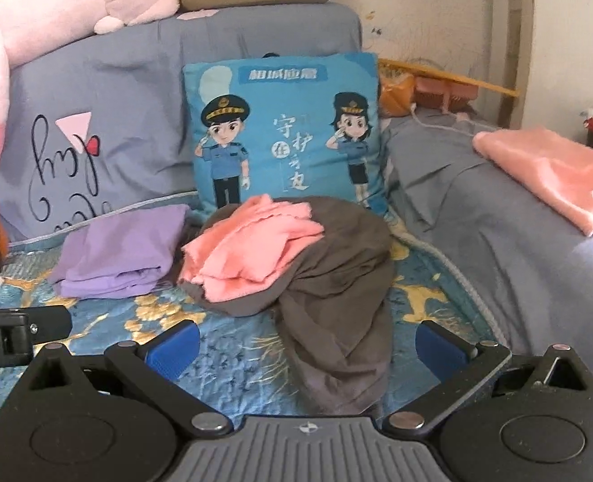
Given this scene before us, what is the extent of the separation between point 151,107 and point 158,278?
1.340 feet

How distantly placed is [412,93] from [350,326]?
0.559 m

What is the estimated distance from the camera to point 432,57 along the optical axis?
88.8 cm

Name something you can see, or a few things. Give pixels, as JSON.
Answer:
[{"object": "long pink plush toy", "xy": [61, 35]}]

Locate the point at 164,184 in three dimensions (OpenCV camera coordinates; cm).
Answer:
(-30.2, -12.9, 71.0)

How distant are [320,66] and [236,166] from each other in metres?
0.279

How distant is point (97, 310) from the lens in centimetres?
46.2

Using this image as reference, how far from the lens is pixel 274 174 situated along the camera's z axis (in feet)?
1.991

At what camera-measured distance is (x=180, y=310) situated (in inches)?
18.20

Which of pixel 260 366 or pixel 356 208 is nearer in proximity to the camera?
pixel 260 366

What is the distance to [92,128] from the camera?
63.6cm

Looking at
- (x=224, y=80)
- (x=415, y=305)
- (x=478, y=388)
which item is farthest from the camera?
(x=224, y=80)

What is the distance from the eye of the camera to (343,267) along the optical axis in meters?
0.464

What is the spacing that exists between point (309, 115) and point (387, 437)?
2.073 feet

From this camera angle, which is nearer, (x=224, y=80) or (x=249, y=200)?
(x=249, y=200)

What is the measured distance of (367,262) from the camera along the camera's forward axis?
47.1 centimetres

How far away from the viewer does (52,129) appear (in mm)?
611

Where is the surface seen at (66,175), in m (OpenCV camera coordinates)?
(-0.561, -0.158, 0.657)
